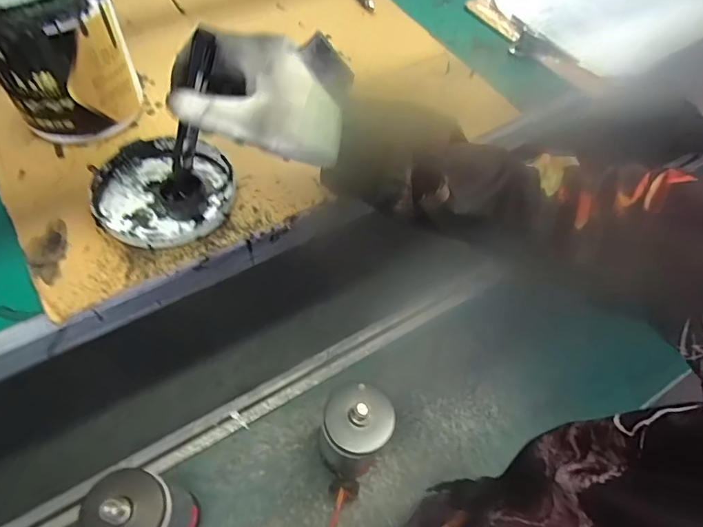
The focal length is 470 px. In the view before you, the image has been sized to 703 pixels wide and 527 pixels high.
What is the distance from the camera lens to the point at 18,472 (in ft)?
2.157

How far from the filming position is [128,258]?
1.237 ft

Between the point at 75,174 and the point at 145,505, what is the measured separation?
33.2 cm

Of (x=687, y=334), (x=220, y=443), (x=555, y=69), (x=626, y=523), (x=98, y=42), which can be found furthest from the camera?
(x=220, y=443)

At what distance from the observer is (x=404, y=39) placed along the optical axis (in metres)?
0.600

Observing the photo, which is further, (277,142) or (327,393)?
(327,393)

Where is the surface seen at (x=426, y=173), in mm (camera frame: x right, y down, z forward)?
(59, -71, 370)

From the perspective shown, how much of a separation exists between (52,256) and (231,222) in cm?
14.6

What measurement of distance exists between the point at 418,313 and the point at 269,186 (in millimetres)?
455

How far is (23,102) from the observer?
0.407m

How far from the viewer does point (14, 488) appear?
655 millimetres

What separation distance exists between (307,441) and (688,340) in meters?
0.539

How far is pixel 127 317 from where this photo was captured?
0.412 meters

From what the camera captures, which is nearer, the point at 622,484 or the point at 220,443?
the point at 622,484

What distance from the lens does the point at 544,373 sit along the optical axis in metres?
0.790

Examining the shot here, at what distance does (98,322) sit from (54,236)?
80mm

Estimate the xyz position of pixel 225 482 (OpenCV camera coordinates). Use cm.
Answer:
(-17.9, 31.2, 66.1)

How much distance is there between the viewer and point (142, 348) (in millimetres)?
711

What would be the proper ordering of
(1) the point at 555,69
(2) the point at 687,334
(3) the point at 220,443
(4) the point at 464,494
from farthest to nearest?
(3) the point at 220,443 → (1) the point at 555,69 → (4) the point at 464,494 → (2) the point at 687,334

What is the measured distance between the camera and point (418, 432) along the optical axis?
2.376 feet

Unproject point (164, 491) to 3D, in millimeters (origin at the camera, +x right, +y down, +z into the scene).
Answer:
(-196, 239, 485)

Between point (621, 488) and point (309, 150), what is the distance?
0.292 meters
